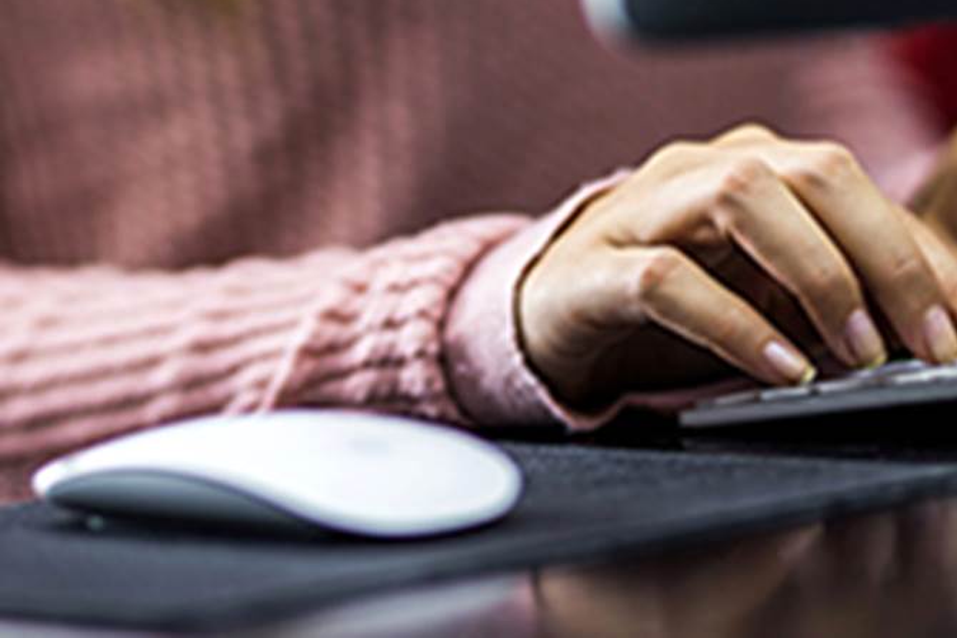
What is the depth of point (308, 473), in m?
1.058
